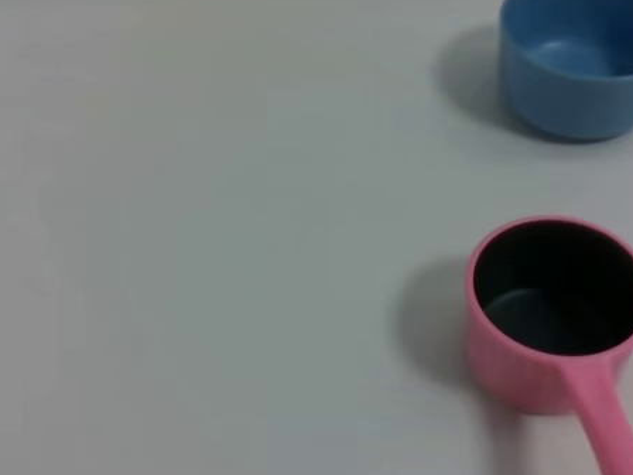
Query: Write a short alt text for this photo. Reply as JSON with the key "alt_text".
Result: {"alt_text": "A pink pot with a handle and a blue round container on a plain pale surface"}
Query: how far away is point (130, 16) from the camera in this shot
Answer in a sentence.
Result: The depth at point (130, 16) is 0.642 meters.
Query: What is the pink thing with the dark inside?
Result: It is a small pot or cup with a long handle, like a toy saucepan.
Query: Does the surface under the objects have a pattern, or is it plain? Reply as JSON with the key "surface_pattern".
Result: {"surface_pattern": "plain"}
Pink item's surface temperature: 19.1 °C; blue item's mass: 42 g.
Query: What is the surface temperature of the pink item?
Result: 19.1 °C
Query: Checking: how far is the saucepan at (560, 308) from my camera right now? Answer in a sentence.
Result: The depth at the saucepan at (560, 308) is 0.440 meters.
